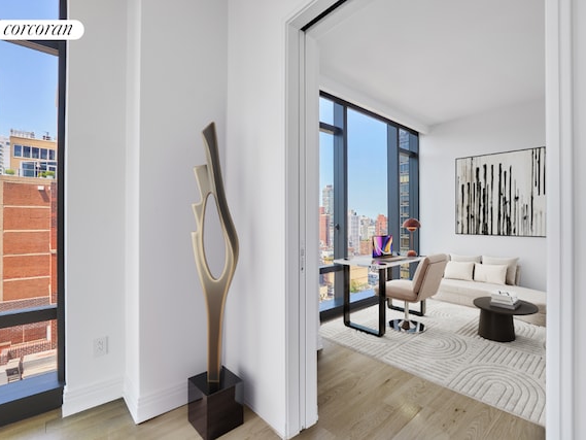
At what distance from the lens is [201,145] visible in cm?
199

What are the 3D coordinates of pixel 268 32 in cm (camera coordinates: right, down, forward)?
(-14, -108, 175)

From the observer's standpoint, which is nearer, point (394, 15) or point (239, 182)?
point (239, 182)

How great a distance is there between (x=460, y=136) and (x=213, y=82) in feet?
14.0

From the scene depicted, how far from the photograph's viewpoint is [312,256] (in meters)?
1.75

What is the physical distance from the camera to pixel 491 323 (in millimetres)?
2926

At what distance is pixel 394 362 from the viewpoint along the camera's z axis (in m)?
2.47

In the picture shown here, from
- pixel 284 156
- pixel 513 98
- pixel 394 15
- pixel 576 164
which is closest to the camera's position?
pixel 576 164

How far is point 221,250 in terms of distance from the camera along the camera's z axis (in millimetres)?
2062

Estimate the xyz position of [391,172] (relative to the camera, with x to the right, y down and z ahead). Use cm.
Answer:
(157, -75, 476)

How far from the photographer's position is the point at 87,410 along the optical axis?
185 centimetres

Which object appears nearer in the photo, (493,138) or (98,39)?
(98,39)

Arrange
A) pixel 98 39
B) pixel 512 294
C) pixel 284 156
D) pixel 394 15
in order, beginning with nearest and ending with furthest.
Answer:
pixel 284 156
pixel 98 39
pixel 394 15
pixel 512 294

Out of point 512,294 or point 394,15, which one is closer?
point 394,15

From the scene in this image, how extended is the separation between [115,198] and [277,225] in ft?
3.66

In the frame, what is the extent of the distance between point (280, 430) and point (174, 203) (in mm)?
1416

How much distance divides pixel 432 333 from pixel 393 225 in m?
2.08

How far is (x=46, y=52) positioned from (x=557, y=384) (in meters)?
2.90

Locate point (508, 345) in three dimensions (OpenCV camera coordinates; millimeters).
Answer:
(2033, 1185, 2798)

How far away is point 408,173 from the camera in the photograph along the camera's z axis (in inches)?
205

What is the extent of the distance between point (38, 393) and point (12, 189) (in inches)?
47.0

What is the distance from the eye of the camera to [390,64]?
10.3ft

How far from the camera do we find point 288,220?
5.35ft
